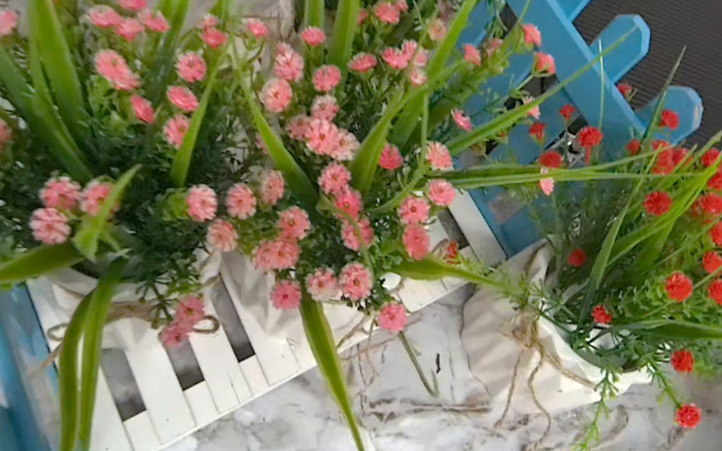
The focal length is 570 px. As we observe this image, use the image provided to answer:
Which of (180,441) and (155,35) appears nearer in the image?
(155,35)

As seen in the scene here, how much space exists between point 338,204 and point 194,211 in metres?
0.045

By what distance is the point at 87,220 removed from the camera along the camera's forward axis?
158 millimetres

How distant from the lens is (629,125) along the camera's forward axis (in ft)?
0.887

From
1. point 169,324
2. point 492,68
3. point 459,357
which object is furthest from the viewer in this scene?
point 459,357

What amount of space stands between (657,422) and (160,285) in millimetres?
340

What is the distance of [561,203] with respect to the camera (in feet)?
0.912

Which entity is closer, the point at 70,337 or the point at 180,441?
the point at 70,337

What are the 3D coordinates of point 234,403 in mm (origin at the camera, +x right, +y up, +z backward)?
(-68, -88, -295)

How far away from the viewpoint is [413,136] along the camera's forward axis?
0.671 feet

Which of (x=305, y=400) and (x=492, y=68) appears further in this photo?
(x=305, y=400)

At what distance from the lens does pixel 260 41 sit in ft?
0.657

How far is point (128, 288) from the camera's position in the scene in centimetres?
21.6

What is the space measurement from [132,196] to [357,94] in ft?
0.273

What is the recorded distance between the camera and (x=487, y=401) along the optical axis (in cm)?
35.5

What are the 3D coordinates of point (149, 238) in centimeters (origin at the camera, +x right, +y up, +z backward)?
(-7.2, -0.4, -18.7)

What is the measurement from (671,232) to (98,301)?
217mm

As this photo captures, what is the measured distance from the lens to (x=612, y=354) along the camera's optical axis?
0.268 metres

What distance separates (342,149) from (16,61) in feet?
0.354

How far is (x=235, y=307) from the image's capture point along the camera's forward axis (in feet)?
1.034

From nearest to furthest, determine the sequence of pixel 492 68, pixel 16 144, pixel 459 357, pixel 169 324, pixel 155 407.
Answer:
1. pixel 16 144
2. pixel 169 324
3. pixel 492 68
4. pixel 155 407
5. pixel 459 357

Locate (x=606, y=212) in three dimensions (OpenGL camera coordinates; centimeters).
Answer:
(10.6, 0.5, -25.7)

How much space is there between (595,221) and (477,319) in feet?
0.352
